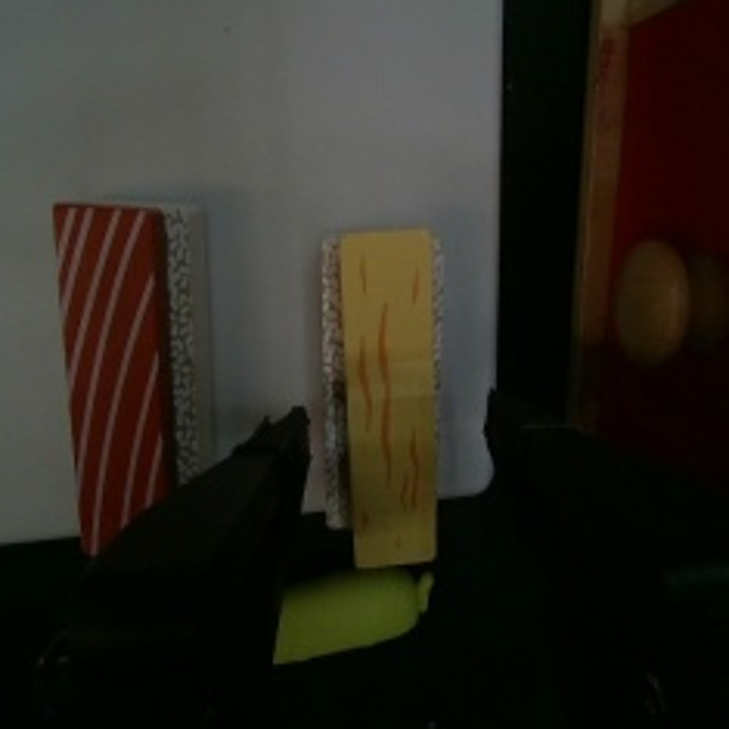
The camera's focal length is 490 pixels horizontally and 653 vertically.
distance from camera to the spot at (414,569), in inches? 7.3 in.
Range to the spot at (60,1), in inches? About 5.8 in.
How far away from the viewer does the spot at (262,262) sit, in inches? Roughly 6.5 in.
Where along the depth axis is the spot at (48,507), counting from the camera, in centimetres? Looks like 17.4 cm.
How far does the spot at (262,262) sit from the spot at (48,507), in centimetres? Best guess: 10.1 cm.
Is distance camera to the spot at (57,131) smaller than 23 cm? yes
